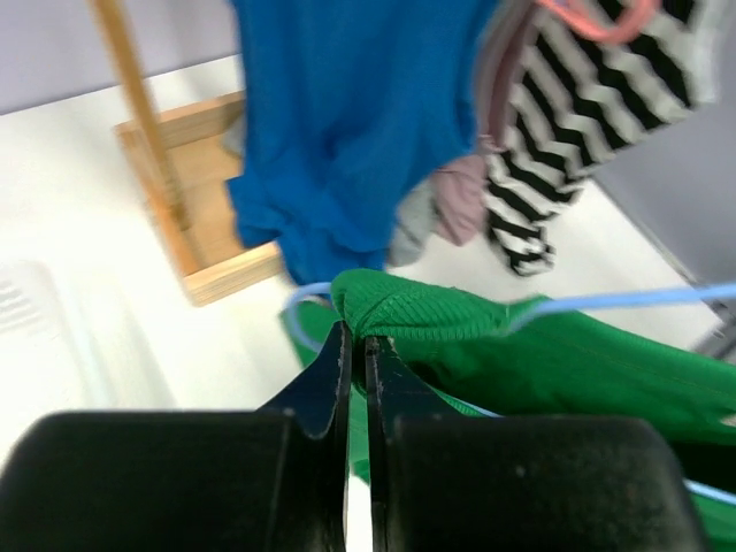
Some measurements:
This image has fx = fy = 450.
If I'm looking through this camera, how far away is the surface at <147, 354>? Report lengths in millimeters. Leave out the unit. 462
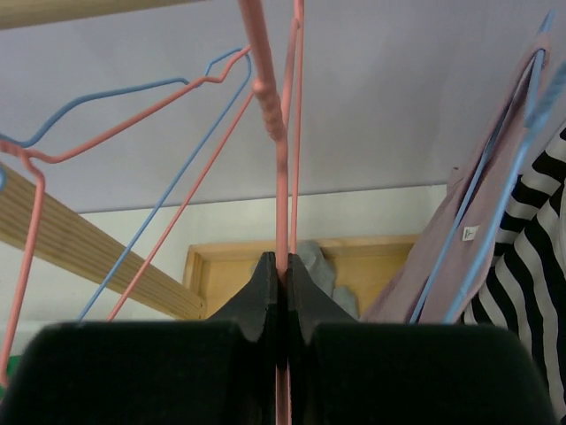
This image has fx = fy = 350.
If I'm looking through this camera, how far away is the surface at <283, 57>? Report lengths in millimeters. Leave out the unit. 444
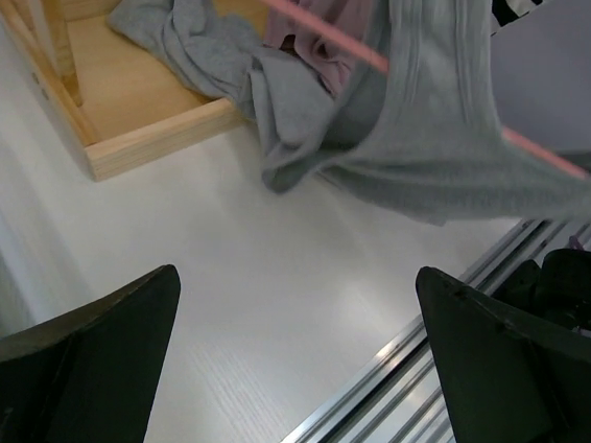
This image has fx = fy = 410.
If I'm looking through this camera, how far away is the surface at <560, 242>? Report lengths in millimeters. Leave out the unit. 648
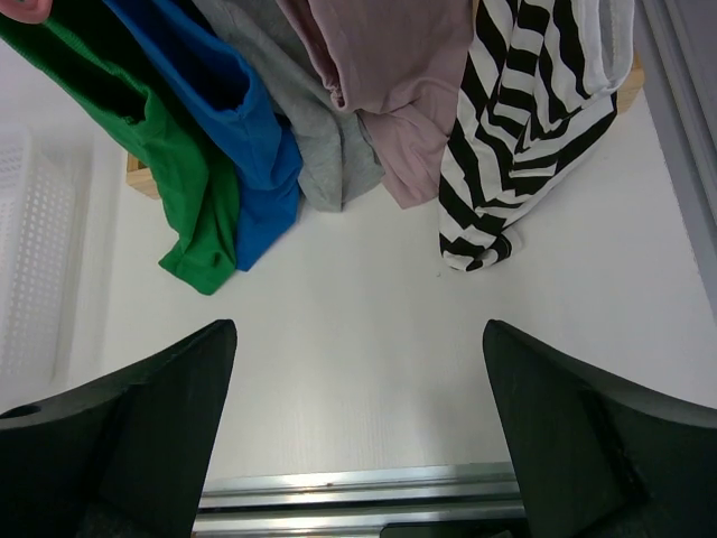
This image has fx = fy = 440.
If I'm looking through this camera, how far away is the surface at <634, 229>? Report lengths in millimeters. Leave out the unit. 432
